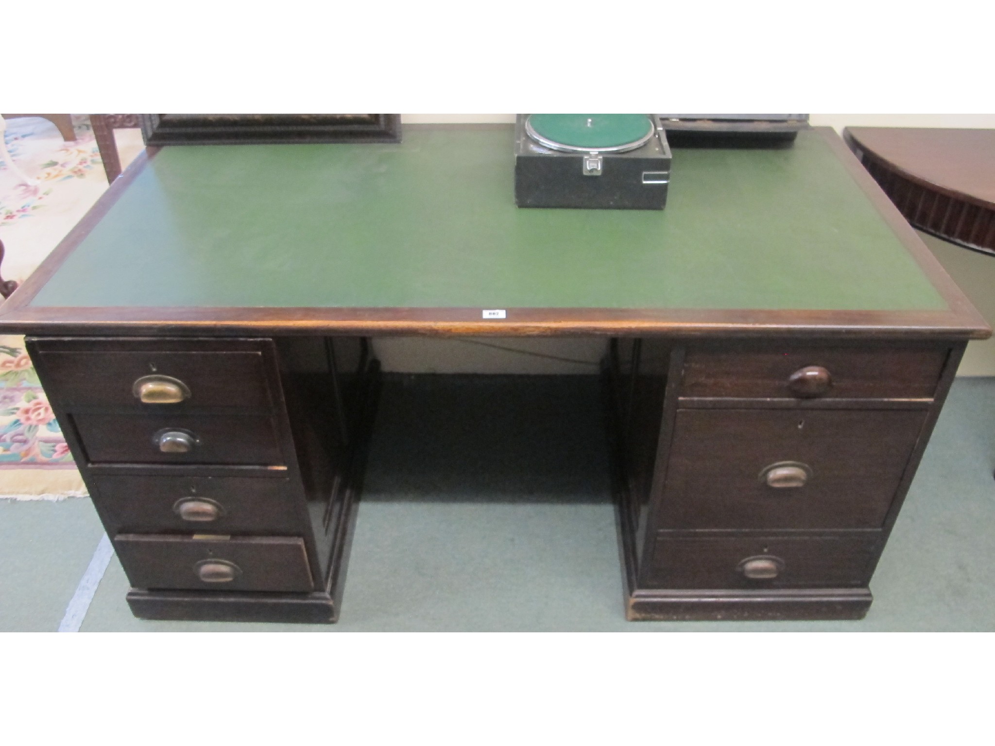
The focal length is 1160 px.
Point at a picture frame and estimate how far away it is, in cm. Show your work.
Pixel: (266, 128)
Opposite edges: (141, 130), (400, 127)
Span in the image = √((400 - 141)² + (130 - 127)²) = 259 px
True span ≈ 55.6 cm
Distance = focal length × true span / span in the image = 1160 × 55.6 / 259 = 249.0 cm
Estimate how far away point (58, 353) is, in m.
2.049
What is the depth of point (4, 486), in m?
2.770
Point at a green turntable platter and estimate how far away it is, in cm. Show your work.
Pixel: (590, 131)
Opposite edges: (525, 130), (652, 132)
Span in the image = √((652 - 525)² + (132 - 130)²) = 127 px
True span ≈ 24.5 cm
Distance = focal length × true span / span in the image = 1160 × 24.5 / 127 = 223.8 cm
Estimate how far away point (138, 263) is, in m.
2.129
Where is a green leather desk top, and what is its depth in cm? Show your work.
Pixel: (482, 231)
Opposite edges: (92, 231), (914, 259)
Span in the image = √((914 - 92)² + (259 - 231)²) = 822 px
True span ≈ 155.7 cm
Distance = focal length × true span / span in the image = 1160 × 155.7 / 822 = 219.7 cm
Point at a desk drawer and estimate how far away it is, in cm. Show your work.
Pixel: (786, 467)
Opposite edges: (667, 480), (909, 456)
Span in the image = √((909 - 667)² + (480 - 456)²) = 243 px
True span ≈ 46.6 cm
Distance = focal length × true span / span in the image = 1160 × 46.6 / 243 = 222.5 cm
